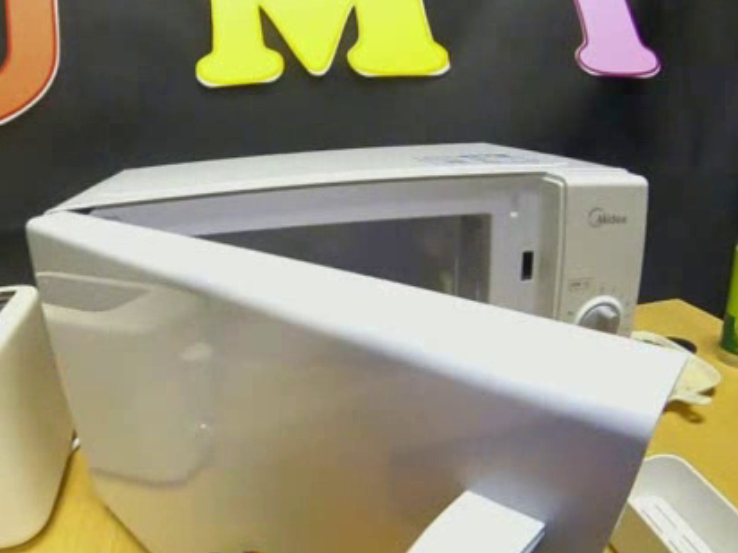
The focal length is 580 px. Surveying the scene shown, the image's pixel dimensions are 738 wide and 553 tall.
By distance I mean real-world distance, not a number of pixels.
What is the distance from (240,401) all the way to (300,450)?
0.093ft

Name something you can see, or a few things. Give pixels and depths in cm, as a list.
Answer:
- white boxy microwave oven [432, 212]: 36.0 cm
- white microwave door [360, 453]: 14.4 cm
- white rectangular tray [697, 543]: 30.4 cm

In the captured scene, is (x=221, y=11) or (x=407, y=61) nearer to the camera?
(x=221, y=11)

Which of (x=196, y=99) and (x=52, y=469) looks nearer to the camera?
(x=52, y=469)

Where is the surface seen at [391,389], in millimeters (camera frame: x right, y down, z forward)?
(6, 30, 133)

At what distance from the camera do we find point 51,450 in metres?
0.355

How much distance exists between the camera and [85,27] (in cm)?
57.3

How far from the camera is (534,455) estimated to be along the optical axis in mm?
112

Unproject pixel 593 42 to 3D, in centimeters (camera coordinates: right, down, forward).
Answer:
(35.6, -40.0, 75.8)

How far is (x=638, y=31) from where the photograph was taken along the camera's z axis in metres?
0.775

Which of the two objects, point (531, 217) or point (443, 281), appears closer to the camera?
point (531, 217)

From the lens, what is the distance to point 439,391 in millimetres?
124

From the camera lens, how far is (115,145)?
2.035ft

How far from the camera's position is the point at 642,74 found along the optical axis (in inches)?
31.25

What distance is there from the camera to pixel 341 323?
14.1cm

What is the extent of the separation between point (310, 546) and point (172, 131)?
0.606 m

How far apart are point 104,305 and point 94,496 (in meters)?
0.235

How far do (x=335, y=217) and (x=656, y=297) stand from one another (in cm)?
77.1
